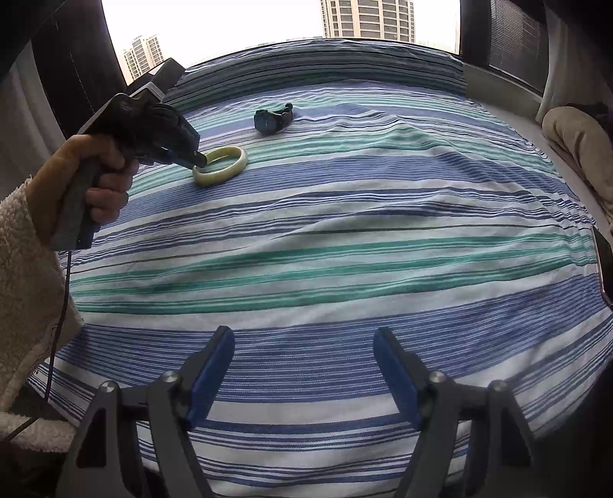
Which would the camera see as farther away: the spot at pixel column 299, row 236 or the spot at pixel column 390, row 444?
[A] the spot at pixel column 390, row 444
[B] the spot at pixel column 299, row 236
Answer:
[B] the spot at pixel column 299, row 236
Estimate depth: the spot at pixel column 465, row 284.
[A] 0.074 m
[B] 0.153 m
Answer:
[B] 0.153 m
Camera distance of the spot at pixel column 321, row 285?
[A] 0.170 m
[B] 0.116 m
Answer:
[A] 0.170 m
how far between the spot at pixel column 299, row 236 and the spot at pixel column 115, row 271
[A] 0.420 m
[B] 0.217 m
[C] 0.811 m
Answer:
[B] 0.217 m
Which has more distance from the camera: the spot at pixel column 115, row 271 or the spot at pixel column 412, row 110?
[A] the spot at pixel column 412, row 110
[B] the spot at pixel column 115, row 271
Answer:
[A] the spot at pixel column 412, row 110
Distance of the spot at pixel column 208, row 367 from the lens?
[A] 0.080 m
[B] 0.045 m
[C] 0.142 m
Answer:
[A] 0.080 m
